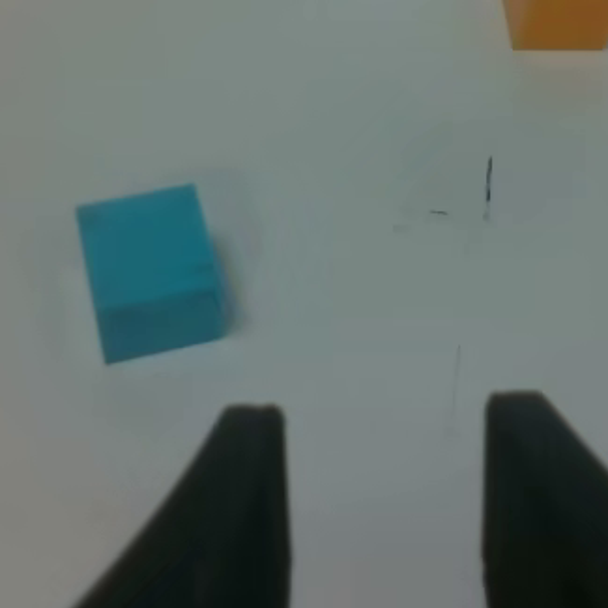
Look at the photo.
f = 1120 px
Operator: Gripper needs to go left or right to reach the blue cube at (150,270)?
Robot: left
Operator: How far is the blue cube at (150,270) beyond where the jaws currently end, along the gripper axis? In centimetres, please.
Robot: 22.3 cm
